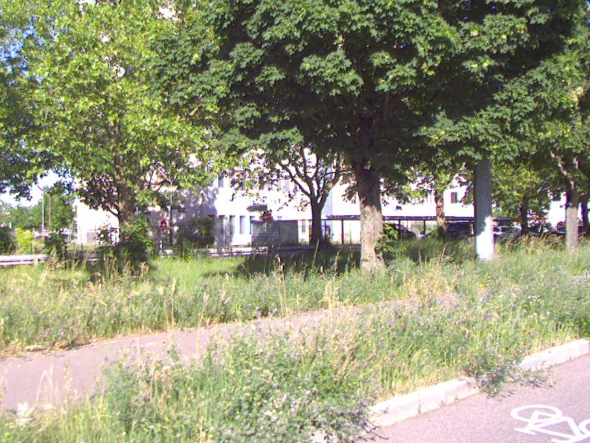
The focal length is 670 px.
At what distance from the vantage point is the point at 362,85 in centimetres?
1409

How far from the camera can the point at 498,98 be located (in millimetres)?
13600

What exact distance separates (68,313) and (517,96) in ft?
30.3

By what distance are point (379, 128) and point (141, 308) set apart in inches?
286

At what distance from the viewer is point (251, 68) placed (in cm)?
1310

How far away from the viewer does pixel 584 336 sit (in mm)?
8352

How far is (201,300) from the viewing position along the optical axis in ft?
30.6

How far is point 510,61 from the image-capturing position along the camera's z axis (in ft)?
47.0

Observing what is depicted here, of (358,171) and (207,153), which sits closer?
(358,171)

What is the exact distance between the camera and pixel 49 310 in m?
8.27

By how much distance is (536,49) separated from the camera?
1498 cm

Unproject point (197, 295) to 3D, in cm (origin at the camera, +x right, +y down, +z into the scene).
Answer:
(-144, 106, 987)

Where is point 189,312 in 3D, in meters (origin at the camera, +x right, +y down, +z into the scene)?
(-1.49, 1.22, 9.35)

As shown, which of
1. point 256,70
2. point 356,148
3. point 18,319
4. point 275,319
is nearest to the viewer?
point 18,319

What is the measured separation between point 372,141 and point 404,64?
3.55m

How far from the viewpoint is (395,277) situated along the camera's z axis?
13996 mm

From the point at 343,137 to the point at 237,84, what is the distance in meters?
3.33

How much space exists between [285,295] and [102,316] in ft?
12.0

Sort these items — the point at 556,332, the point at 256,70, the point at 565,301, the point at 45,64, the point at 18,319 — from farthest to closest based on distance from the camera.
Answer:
the point at 45,64 → the point at 256,70 → the point at 565,301 → the point at 556,332 → the point at 18,319

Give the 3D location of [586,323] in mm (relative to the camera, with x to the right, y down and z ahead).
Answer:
(3377, 1148, 8831)

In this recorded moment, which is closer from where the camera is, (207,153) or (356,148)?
(356,148)

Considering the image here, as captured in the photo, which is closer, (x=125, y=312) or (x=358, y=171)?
(x=125, y=312)

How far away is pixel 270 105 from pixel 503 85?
4265 mm
